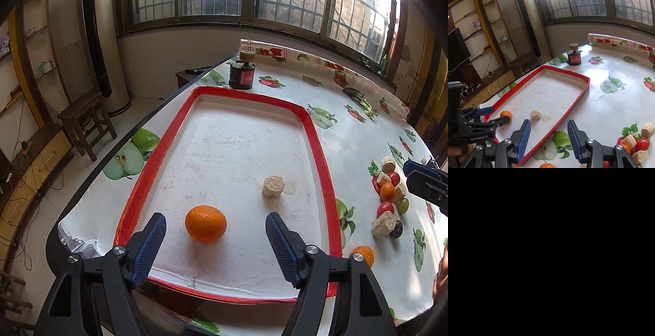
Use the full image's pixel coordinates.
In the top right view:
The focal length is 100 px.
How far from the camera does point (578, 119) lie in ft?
0.738

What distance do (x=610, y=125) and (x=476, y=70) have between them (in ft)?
7.342

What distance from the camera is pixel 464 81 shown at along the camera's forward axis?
1.477m

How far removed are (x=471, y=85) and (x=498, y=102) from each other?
5.914 ft

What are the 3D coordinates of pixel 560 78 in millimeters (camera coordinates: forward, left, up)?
(365, -32, 22)

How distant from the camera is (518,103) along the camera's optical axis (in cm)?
30.8

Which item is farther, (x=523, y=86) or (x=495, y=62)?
(x=495, y=62)

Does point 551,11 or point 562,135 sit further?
point 551,11

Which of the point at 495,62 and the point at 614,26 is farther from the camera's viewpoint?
the point at 495,62

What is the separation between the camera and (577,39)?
1.563 m

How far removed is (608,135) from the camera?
172 millimetres

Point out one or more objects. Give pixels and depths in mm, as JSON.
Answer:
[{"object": "table", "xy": [619, 101], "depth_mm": 231}]

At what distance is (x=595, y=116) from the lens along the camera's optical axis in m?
0.218

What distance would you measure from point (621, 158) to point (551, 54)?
239.8 cm

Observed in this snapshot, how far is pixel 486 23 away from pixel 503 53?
0.769m

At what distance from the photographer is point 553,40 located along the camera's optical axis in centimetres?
199.1

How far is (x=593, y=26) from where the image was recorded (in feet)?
3.920

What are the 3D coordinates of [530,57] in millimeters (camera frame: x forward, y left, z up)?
(1599, 341, 450)
